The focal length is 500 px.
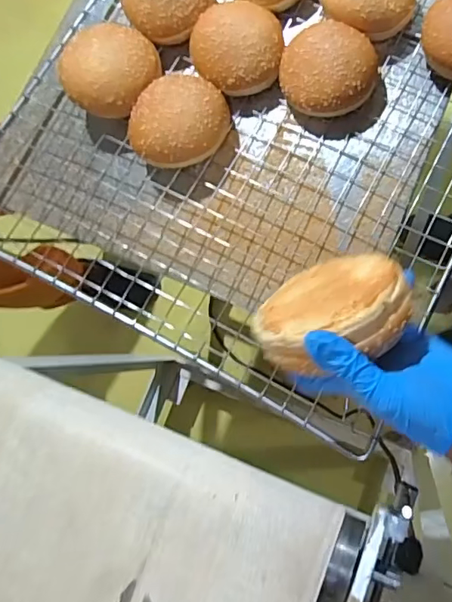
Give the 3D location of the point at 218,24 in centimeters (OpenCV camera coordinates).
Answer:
(-0.3, -31.0, 52.7)

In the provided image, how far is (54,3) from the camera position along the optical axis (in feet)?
5.29

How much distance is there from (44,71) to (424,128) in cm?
44.9

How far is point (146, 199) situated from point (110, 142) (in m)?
0.08

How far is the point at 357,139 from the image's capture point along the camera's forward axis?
517 mm

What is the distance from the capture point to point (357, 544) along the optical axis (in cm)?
38.9

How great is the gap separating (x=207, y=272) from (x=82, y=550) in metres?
0.27

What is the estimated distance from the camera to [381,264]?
330 mm

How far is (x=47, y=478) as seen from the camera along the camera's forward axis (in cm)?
45.5

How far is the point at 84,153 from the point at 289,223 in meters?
0.27

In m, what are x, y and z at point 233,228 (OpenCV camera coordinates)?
(0.017, -0.087, 0.556)

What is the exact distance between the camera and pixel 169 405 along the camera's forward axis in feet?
4.45

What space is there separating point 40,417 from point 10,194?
1.033 feet

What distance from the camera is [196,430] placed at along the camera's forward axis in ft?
4.27

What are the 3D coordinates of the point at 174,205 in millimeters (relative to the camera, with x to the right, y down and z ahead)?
(-48, -116, 582)

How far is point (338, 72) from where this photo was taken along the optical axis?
0.48 m

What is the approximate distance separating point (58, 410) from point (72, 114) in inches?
14.27

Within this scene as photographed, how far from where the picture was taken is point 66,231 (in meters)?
0.62
